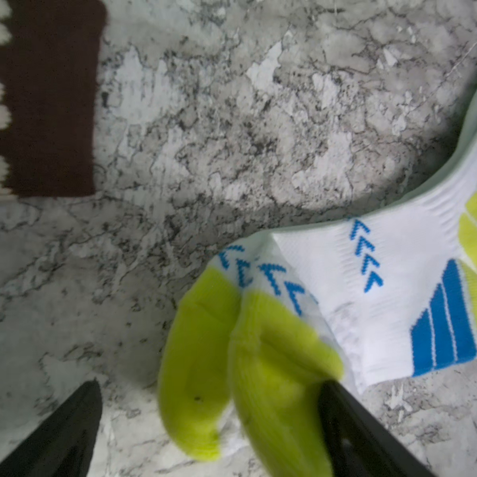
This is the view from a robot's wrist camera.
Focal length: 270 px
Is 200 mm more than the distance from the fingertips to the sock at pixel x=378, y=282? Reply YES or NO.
YES.
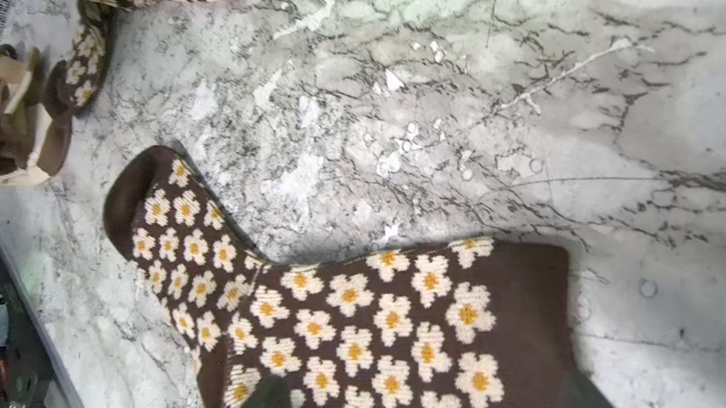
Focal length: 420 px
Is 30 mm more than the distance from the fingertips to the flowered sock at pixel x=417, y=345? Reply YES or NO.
NO.
